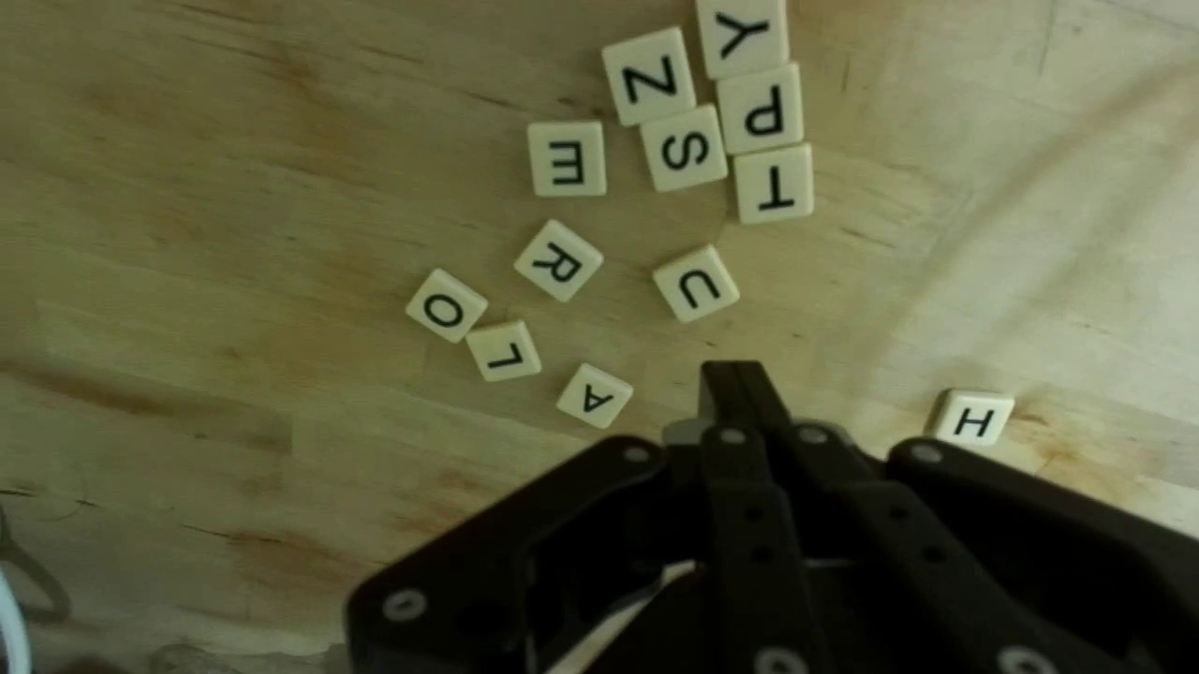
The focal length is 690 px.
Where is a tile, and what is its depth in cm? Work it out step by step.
Pixel: (647, 66)
Edge pixels: (639, 37), (661, 117)
Span in the image = sqrt((661 - 639)^2 + (117 - 37)^2) = 83 px
True span: about 1.9 cm
Depth = focal length * true span / span in the image = 690 * 1.9 / 83 = 15.8 cm
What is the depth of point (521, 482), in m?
0.249
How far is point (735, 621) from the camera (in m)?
0.074
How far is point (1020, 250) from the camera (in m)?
0.182
